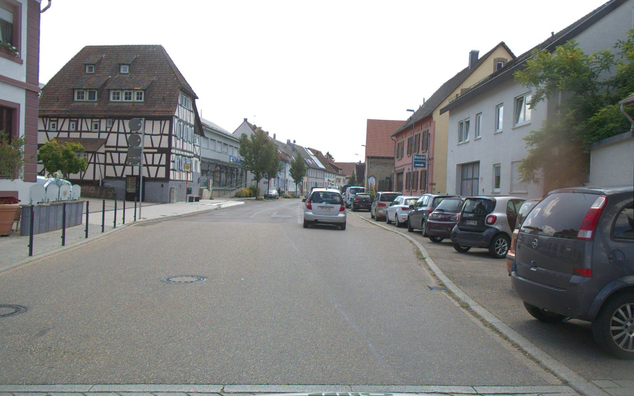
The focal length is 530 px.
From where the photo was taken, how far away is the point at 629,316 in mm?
5061

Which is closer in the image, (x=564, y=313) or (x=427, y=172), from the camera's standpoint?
(x=564, y=313)

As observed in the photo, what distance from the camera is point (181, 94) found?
43913 millimetres

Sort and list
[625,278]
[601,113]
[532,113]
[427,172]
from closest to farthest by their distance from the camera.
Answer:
1. [625,278]
2. [601,113]
3. [532,113]
4. [427,172]

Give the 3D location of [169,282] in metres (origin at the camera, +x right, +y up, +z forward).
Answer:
(-2.50, -1.37, 8.72)

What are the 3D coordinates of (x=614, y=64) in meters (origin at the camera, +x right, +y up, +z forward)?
(10.98, 4.68, 20.00)

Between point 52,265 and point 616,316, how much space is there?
944cm

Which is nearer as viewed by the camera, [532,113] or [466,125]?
[532,113]

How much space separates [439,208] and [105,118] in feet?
110

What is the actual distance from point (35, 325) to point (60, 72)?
1790 inches

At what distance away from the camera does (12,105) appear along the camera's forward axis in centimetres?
1817

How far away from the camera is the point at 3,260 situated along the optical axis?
10.2 m

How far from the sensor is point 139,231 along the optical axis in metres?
18.3

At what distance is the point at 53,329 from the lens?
18.7 ft

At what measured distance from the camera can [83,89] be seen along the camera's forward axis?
43.3 meters

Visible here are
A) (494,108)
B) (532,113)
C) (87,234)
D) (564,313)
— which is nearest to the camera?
(564,313)

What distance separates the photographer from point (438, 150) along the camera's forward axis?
41520mm

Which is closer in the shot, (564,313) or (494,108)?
(564,313)

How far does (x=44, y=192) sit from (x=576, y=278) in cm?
1946

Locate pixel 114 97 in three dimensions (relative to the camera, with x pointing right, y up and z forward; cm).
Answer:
(-1690, 756, 4333)

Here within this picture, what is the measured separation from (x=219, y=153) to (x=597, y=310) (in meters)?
67.5

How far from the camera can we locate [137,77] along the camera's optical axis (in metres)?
44.1

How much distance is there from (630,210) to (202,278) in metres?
6.49
